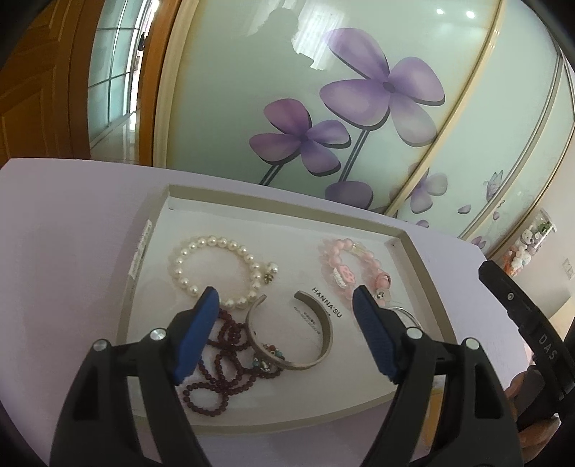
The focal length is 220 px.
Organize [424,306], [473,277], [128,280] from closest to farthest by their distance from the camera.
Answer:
[128,280], [424,306], [473,277]

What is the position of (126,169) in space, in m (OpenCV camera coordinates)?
(-0.195, -0.079, 0.208)

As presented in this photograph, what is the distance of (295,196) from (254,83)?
0.354 metres

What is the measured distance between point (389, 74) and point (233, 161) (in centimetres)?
50.3

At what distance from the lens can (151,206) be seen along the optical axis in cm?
18.9

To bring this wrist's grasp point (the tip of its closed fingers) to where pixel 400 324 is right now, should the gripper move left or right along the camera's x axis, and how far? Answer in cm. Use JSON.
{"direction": "right", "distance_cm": 4.8}

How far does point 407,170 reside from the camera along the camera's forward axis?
669 millimetres

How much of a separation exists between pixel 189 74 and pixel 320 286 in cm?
53.4

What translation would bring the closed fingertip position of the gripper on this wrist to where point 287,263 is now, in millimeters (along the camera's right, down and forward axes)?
(1, -9, 69)

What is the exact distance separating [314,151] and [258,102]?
0.212 m

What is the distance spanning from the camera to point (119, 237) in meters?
0.152

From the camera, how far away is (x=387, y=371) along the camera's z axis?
65mm

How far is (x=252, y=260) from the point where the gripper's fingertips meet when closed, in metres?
0.062

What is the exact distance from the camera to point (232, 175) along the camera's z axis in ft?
2.045

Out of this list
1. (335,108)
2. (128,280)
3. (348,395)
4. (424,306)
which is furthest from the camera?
(335,108)

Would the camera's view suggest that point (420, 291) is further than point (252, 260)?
Yes

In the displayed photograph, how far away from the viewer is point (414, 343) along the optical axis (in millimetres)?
65

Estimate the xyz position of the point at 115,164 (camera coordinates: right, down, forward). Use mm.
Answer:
(-217, -89, 207)

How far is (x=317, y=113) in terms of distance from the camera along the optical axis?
1.671 ft

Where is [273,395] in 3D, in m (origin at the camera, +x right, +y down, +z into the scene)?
(-0.009, 0.107, 0.118)

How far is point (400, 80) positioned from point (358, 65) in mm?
135

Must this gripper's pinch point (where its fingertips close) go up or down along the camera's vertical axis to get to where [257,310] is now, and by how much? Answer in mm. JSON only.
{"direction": "down", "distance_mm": 23}

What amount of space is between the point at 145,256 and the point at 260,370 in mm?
115

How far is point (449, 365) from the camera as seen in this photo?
0.057 m

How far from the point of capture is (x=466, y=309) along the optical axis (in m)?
0.259

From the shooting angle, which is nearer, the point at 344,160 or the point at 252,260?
the point at 252,260

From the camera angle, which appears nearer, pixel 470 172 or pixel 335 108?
pixel 335 108
